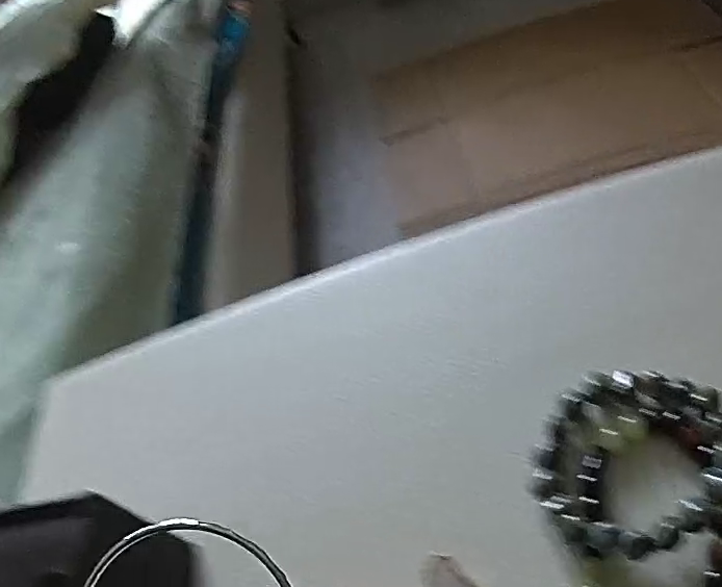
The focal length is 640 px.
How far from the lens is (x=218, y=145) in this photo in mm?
796

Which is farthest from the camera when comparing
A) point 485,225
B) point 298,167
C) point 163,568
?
point 298,167

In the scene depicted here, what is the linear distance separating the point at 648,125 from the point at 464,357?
794mm

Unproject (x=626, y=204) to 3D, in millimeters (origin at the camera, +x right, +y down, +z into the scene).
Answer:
(102, -39, 234)

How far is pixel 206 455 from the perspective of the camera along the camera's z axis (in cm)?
25.0

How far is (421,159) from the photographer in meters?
1.026

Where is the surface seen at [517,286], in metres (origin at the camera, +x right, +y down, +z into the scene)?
(0.058, -0.004, 0.234)

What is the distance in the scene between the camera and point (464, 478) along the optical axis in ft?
0.646

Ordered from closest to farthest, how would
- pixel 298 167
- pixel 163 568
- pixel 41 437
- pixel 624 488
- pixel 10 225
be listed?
pixel 624 488
pixel 163 568
pixel 41 437
pixel 10 225
pixel 298 167

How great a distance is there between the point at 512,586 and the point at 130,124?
0.560 m

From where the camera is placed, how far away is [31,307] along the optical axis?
16.66 inches

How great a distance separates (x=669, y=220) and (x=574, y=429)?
0.303 feet

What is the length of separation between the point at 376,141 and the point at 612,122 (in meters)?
0.408

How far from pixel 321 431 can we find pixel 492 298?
80mm

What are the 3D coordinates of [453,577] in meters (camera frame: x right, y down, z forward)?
(0.029, 0.083, 0.178)

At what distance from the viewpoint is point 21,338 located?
15.81 inches

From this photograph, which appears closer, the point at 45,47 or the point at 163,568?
the point at 163,568

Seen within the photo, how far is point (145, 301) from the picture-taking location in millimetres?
486

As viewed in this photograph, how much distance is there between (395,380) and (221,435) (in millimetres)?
78

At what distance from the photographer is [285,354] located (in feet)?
0.870

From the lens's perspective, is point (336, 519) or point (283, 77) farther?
point (283, 77)

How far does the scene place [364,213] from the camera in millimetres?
1007

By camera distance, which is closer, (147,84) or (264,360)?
(264,360)
